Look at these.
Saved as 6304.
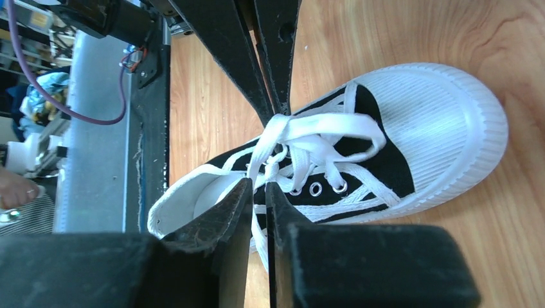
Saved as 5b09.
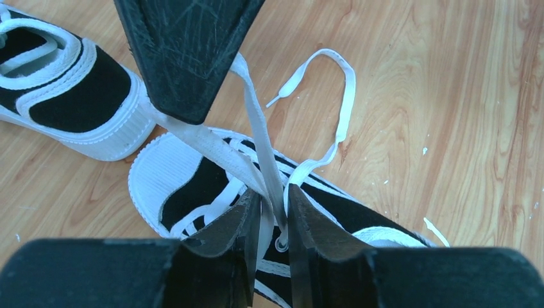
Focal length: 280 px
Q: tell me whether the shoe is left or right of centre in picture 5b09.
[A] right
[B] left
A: B
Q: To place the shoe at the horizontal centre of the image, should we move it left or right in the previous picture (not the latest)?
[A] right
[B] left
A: B
